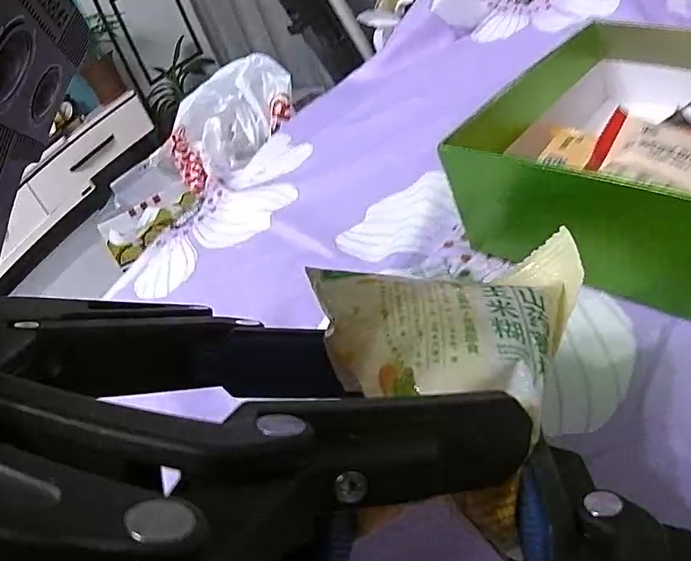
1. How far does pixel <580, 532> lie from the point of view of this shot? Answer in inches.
Roughly 2.5in from the viewpoint.
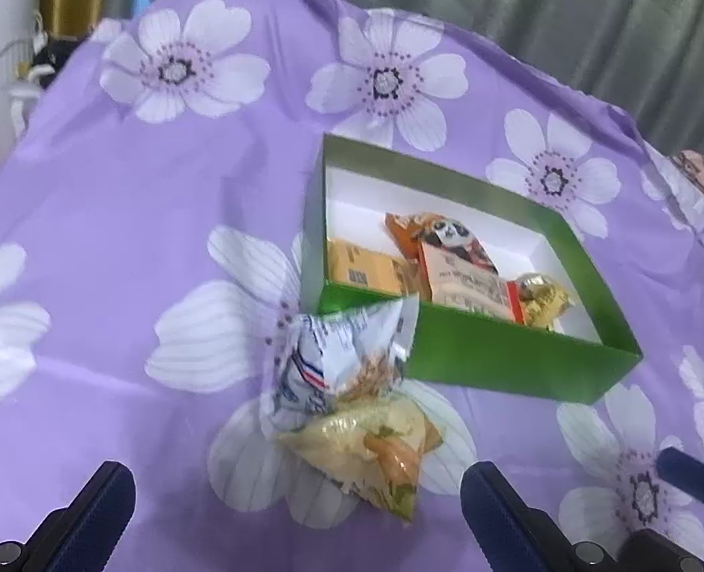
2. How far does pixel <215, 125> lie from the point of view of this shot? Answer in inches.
Roughly 17.4in from the viewpoint.
